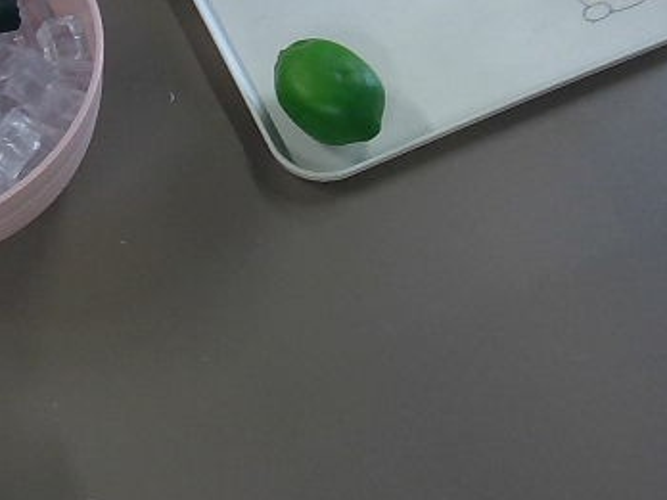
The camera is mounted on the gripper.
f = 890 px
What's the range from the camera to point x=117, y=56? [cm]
Estimated at 54.8 centimetres.
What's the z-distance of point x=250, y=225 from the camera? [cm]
Approximately 50.3 centimetres.
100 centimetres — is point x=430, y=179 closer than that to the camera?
Yes
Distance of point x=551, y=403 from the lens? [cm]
Estimated at 47.0 centimetres.
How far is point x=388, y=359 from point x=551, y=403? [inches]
Best guess: 3.3 inches.
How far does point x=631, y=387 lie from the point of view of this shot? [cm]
Around 47.5 centimetres.
